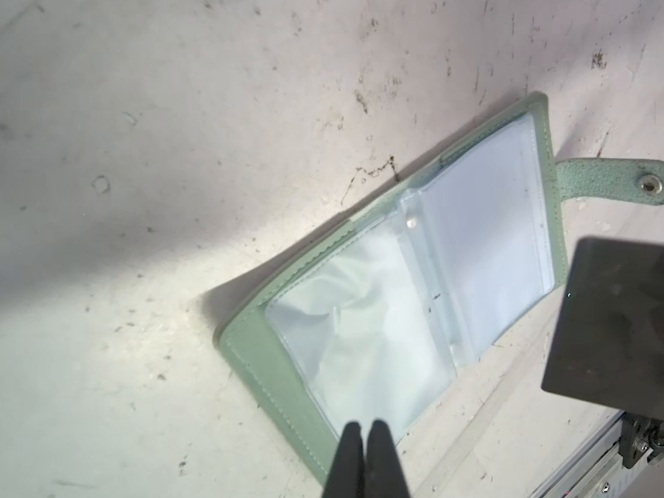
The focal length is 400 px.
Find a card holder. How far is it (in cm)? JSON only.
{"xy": [266, 368], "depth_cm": 14.0}
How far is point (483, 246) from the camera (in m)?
0.181
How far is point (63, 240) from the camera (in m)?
0.099
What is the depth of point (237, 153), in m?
0.115
